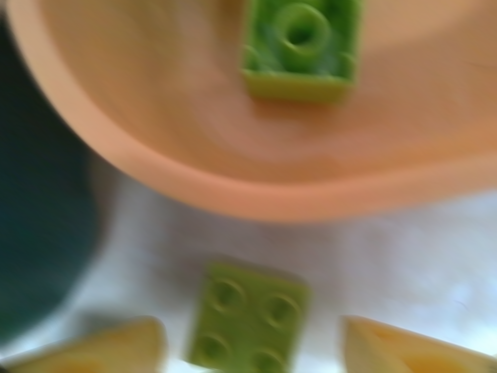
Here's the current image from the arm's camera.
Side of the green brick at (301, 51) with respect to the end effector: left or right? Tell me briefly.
Right, no doubt.

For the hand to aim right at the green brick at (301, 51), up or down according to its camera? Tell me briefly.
Up, in its own frame.

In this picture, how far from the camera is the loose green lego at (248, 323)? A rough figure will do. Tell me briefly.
The camera is 10 centimeters from the loose green lego at (248, 323).

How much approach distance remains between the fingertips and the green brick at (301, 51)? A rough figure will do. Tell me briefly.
The green brick at (301, 51) is 4 centimeters ahead.

